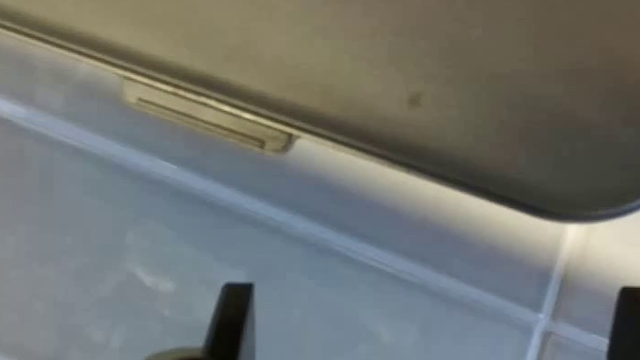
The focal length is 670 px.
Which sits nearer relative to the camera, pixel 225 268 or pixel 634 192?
pixel 634 192

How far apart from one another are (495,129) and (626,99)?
0.100 ft

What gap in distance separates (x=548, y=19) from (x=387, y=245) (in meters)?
0.166

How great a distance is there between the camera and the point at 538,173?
0.534 ft

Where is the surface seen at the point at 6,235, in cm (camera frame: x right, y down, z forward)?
(-13.5, 2.4, 28.3)

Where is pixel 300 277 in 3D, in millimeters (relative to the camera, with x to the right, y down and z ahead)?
(-9, 45, 300)

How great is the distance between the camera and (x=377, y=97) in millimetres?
165

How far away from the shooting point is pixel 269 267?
11.76 inches

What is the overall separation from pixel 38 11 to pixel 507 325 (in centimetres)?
24.0

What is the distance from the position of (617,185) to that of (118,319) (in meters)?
0.208

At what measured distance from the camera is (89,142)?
0.975 feet

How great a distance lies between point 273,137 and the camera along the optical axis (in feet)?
0.555

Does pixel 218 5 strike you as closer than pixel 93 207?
Yes

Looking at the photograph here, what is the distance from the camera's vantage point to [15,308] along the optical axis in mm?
277

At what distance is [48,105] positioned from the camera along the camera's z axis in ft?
0.976

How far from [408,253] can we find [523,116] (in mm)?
157

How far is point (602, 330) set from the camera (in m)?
0.319

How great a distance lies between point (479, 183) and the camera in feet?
0.542

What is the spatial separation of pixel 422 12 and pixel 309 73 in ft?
0.100

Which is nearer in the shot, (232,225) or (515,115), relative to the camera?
(515,115)

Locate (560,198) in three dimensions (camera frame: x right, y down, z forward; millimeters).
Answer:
(58, 5, 163)
